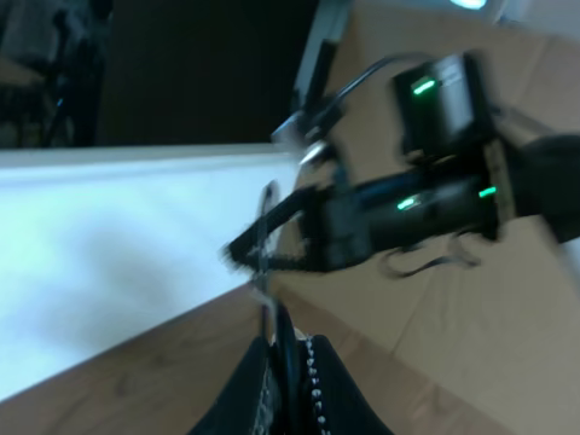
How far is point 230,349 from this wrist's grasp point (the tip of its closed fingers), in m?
0.797

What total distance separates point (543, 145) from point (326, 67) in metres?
0.758

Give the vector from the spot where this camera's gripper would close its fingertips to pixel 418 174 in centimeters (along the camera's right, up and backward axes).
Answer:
(9.8, 6.6, -20.1)

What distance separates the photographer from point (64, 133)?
236.8 centimetres

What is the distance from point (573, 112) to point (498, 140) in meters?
0.578

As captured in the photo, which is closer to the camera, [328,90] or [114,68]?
[328,90]

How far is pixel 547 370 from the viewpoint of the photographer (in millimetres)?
813

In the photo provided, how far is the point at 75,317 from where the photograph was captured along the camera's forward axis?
63.9cm

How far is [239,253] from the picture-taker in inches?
12.19

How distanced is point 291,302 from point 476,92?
2.880 ft

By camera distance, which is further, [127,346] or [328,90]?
[328,90]

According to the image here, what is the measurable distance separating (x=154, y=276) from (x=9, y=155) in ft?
1.124

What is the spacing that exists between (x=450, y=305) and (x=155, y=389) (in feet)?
2.138

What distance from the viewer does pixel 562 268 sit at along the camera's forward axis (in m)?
0.767

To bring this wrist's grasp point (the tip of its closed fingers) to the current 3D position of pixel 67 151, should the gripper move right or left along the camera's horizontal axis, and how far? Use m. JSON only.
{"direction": "left", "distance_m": 0.316}

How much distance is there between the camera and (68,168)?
0.521 m

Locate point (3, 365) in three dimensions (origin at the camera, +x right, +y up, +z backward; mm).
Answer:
(-418, -216, -566)

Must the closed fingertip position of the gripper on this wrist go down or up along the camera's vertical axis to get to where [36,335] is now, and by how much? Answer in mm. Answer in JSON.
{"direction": "down", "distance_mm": 146}

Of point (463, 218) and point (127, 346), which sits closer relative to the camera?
point (463, 218)

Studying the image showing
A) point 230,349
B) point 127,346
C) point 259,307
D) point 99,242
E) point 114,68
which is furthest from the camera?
point 114,68

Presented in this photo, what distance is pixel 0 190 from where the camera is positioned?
0.459 metres

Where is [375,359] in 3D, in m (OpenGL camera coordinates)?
(0.210, -0.350, -0.965)

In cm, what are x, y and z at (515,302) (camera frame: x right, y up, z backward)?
(47.7, -18.0, -82.5)

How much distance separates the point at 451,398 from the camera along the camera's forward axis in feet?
3.022

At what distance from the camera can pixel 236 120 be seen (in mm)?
1079

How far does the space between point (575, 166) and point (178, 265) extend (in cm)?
70.7

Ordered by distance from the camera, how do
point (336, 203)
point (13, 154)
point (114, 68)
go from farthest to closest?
1. point (114, 68)
2. point (13, 154)
3. point (336, 203)
